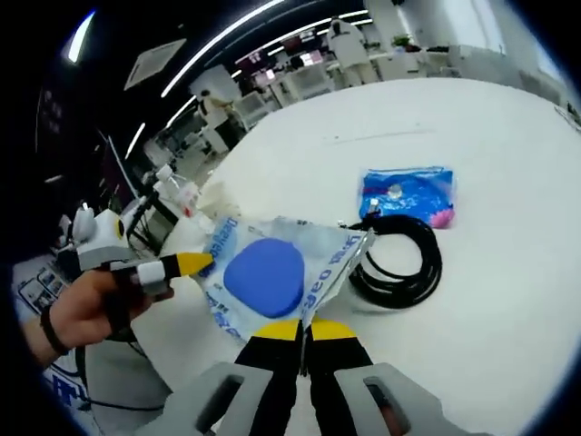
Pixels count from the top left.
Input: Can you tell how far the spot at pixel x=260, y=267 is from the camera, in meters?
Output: About 0.170m
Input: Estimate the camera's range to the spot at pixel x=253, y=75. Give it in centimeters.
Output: About 245.1cm
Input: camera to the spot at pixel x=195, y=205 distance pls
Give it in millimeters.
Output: About 337mm
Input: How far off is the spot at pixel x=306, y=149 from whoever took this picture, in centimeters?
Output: About 44.3cm
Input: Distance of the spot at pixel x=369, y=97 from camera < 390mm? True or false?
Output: False
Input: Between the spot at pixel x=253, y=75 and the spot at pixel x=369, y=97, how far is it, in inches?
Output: About 118.5in
